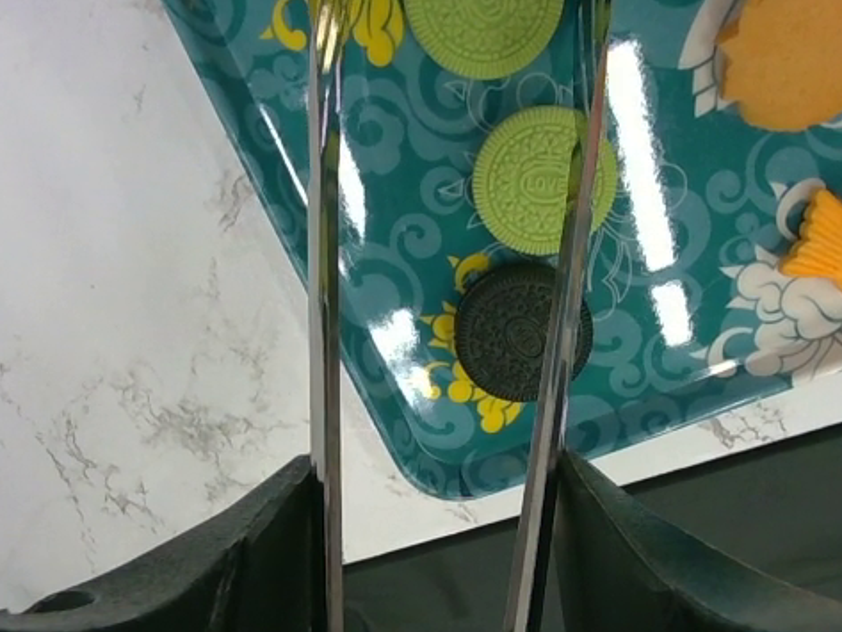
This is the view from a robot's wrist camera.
If the image were rotated 180 degrees, which side of the round orange cookie at column 805, row 43 would the patterned round cookie at column 485, row 11 be on, left or right? -> right
For a viewer looking at a mirror reflection of this photo, which item sits on the right-hand side, the round orange cookie at column 805, row 43 or the patterned round cookie at column 485, row 11? -> the patterned round cookie
Where would you grab the teal tray at column 702, row 328, its right or left side, to pull it out toward the nearest side edge of the image? -> right
